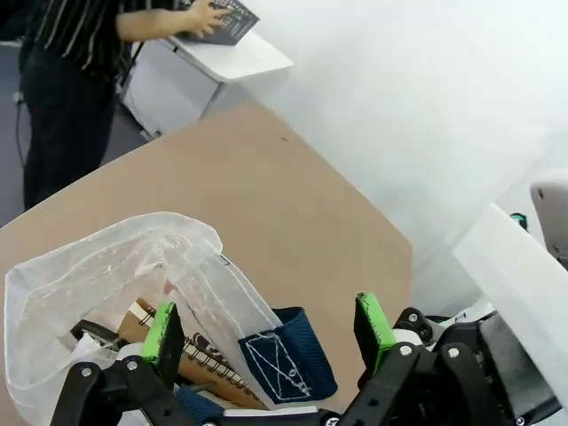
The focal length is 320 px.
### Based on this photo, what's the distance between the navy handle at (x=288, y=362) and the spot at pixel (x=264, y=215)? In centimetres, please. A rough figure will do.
41

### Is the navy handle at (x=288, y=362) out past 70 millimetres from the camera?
yes

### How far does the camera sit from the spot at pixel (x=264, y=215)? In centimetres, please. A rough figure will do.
56

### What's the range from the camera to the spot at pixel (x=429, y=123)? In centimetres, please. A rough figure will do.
122

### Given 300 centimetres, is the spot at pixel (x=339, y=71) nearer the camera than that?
yes

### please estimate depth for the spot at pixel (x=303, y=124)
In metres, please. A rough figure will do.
1.44

